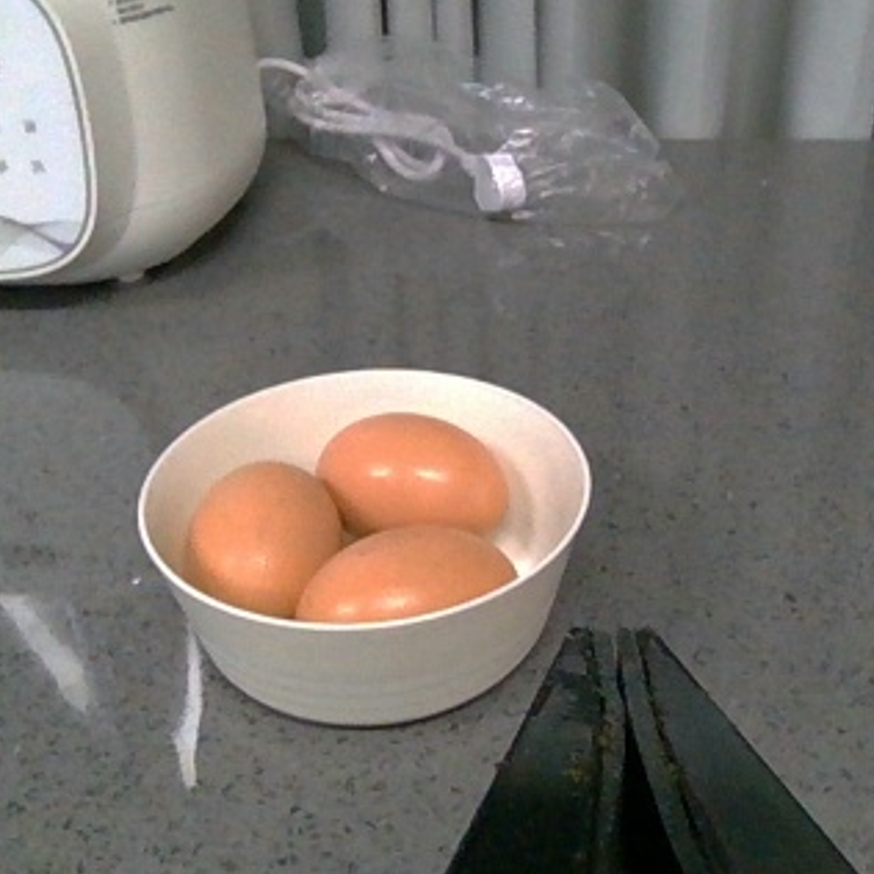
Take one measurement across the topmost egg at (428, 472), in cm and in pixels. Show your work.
Physical span ≈ 5.3 cm
Opposite edges: (316, 472), (501, 472)
Span in pixels = 501 − 316 = 185 px
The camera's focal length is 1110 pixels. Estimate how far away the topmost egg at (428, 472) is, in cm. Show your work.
Depth = focal length × physical span ÷ span in pixels = 1110 × 5.3 ÷ 185 = 31.8 cm
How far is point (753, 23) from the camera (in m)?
0.698
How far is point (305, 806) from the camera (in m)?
0.257
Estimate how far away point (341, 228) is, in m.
0.577
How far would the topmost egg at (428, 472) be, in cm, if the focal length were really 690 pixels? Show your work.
Depth = focal length × physical span ÷ span in pixels = 690 × 5.3 ÷ 185 = 19.8 cm
